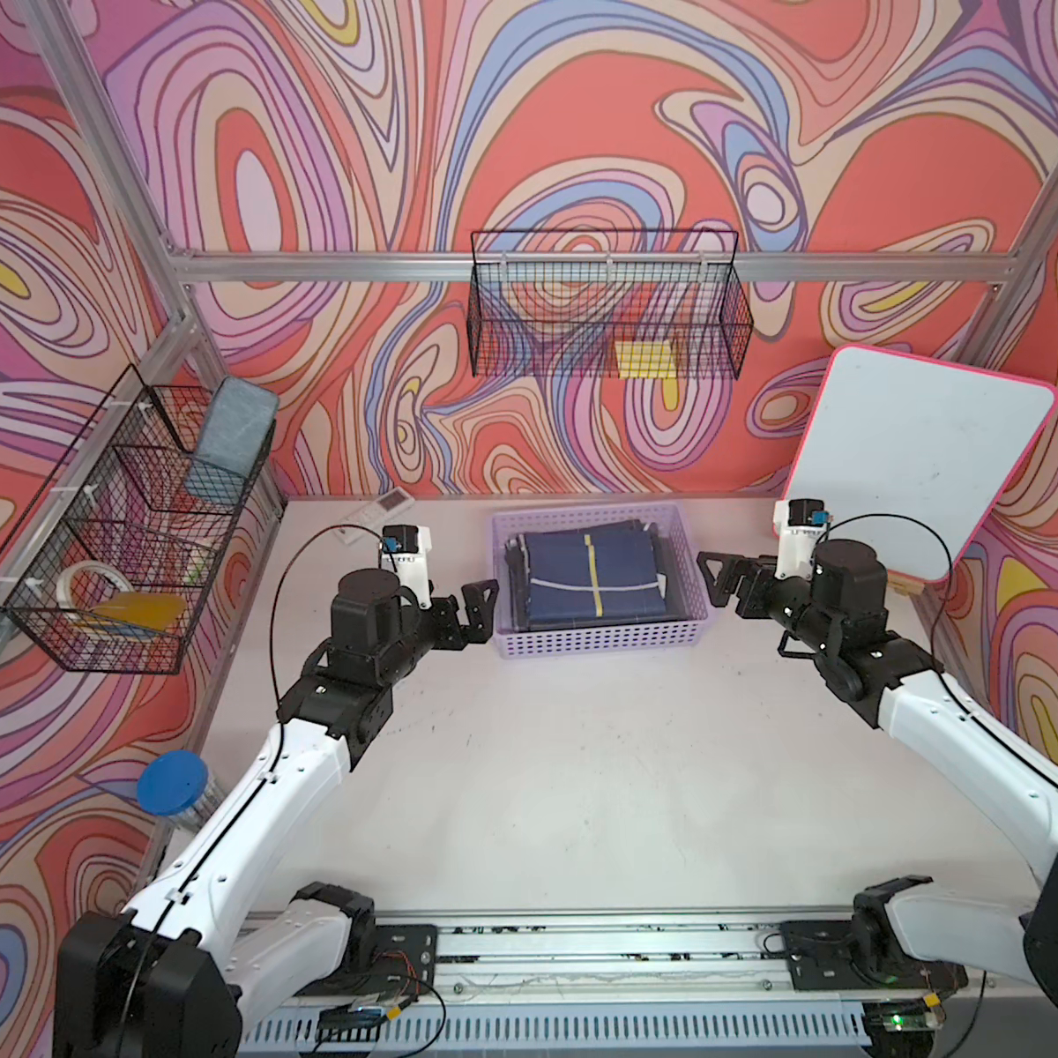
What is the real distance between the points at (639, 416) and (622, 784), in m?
0.62
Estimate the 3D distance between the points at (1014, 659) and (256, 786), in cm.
101.0
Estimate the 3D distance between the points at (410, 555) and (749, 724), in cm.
56.5
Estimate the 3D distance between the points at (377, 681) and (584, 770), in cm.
40.7
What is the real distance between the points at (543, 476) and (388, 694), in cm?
71.0
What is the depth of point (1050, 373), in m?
0.86
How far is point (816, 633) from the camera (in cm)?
67.0
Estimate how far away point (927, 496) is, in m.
0.95
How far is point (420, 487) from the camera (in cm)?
123.0
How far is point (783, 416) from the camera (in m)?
1.14
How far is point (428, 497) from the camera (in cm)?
123.9
